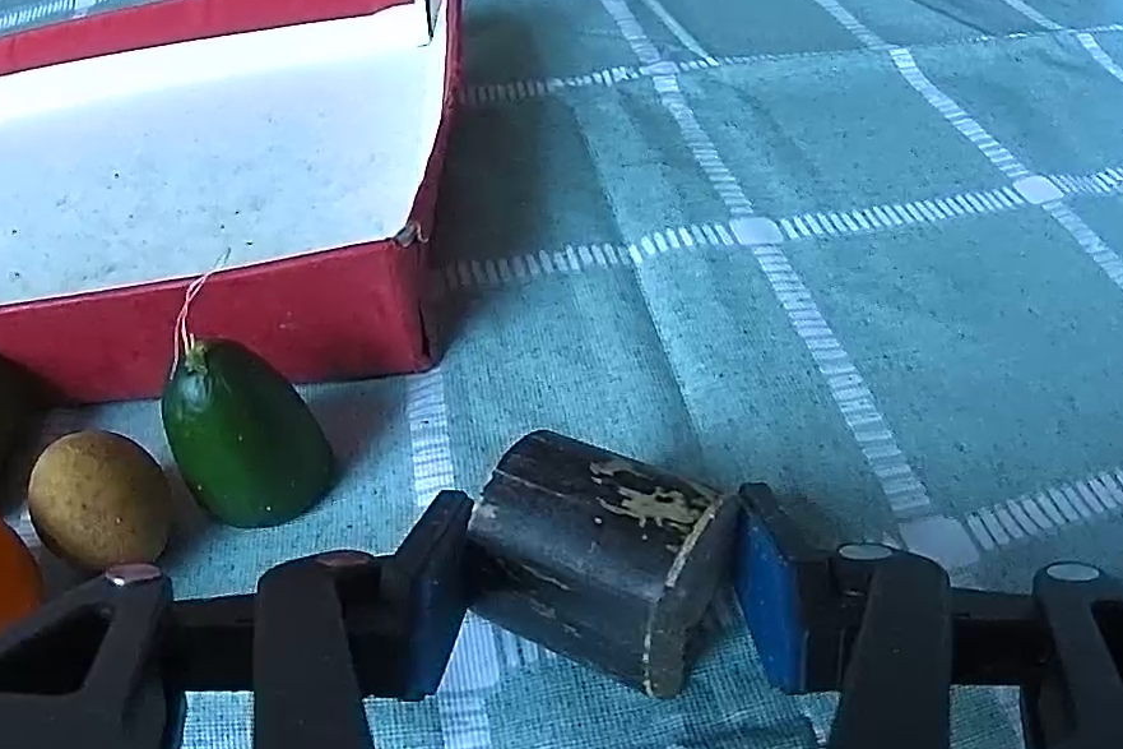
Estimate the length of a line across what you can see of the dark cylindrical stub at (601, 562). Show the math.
Real span ≈ 3.4 cm
Opposite edges: (472, 514), (709, 602)
Span in the image = √((709 − 472)² + (602 − 514)²) = 253 px
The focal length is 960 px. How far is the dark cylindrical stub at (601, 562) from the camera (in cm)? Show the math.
Depth = focal length × real span ÷ span in the image = 960 × 3.4 ÷ 253 = 12.9 cm
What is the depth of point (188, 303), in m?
0.18
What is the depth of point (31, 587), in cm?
13.8
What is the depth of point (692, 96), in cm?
31.0
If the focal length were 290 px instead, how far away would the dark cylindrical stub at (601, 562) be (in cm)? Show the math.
Depth = focal length × real span ÷ span in the image = 290 × 3.4 ÷ 253 = 3.9 cm
